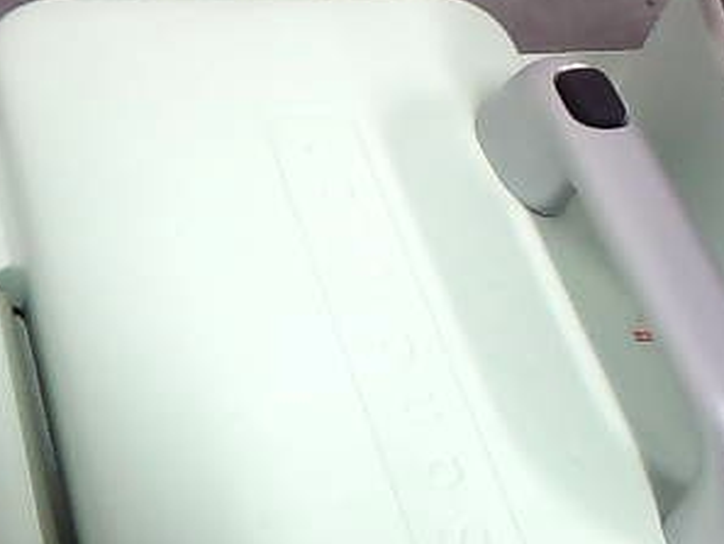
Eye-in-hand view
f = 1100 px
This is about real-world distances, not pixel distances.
Judging from the image, how far is pixel column 500, row 311 from pixel column 237, row 374? -> 75 millimeters.
How far into the scene is pixel column 254, row 389, counting from the camera? -> 262 millimeters.
Are the camera and pixel column 237, row 374 less than 120 millimeters apart? Return a boolean. -> False
Next: depth of pixel column 210, row 10 minus depth of pixel column 13, row 203. -> 51 millimeters.
